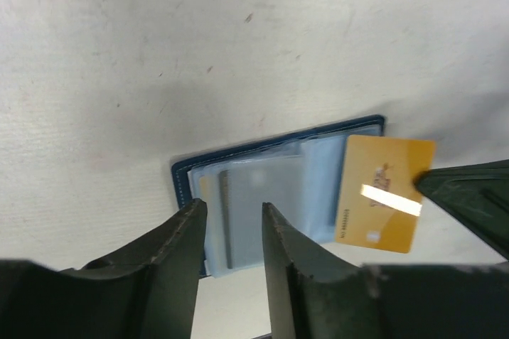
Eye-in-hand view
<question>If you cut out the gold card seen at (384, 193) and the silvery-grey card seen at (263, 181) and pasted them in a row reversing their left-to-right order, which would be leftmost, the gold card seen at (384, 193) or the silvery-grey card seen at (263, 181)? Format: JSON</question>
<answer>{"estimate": "the gold card"}</answer>
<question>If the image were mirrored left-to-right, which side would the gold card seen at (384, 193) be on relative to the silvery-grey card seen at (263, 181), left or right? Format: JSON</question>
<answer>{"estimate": "left"}</answer>
